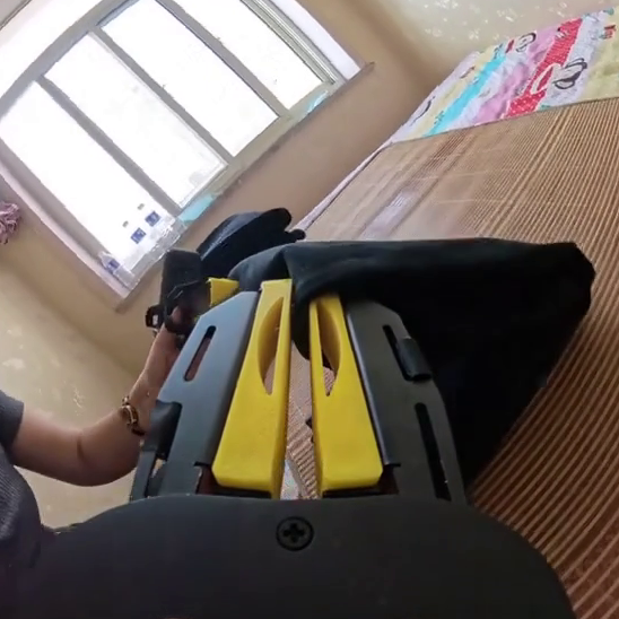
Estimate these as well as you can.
What's the distance to point [127, 167] from the camera position?
(A) 11 feet
(B) 7 feet
(C) 5 feet
(C) 5 feet
What's farther from the viewpoint: point [28, 398] or point [61, 258]?
(A) point [28, 398]
(B) point [61, 258]
(B) point [61, 258]
Tell me if point [418, 142] is beyond 7 feet from the camera.
(A) No
(B) Yes
(A) No
I want to know how far point [53, 400] is from the camera.
(A) 11 feet
(B) 6 feet
(C) 3 feet
(C) 3 feet
Depth estimate for point [105, 139], please.
(A) 1 foot
(B) 5 feet
(C) 3 feet
(D) 2 feet
(B) 5 feet
the depth at point [127, 49] in feet? A rough figure will do.
4 feet
